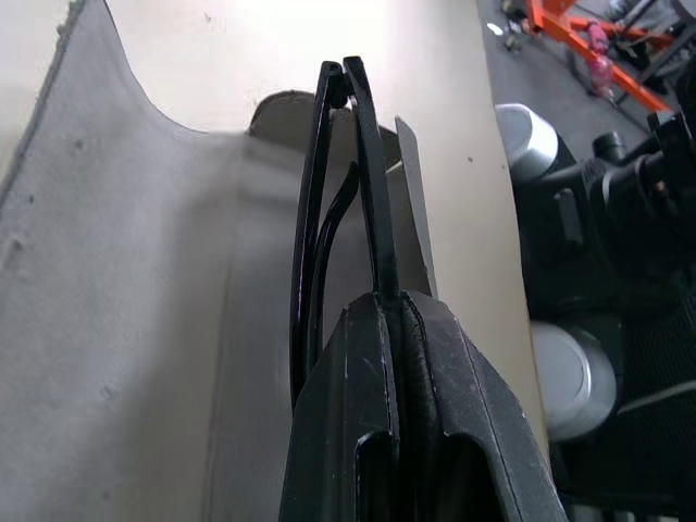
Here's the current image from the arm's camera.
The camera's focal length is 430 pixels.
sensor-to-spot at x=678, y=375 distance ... 30.2 centimeters.
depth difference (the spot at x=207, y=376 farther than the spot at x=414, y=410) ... 5.1 centimeters.
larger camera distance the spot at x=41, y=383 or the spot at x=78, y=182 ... The spot at x=78, y=182.
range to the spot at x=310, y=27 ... 19.4 centimeters.
